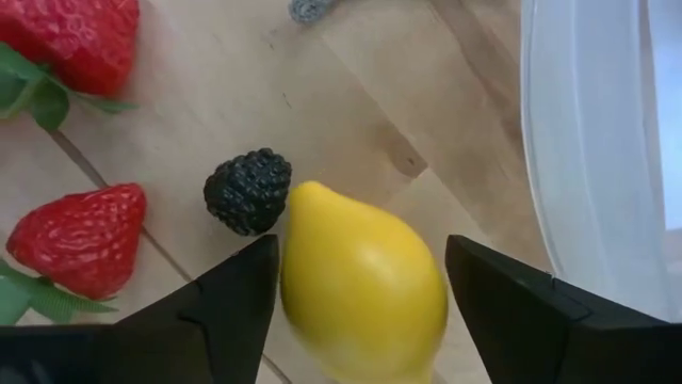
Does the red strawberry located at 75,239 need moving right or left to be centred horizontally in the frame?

right

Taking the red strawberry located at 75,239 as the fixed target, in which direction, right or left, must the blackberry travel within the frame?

left

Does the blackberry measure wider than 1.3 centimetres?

yep

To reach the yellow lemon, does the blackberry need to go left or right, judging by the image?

right

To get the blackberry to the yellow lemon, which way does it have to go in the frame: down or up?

down

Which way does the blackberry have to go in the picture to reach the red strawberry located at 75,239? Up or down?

down

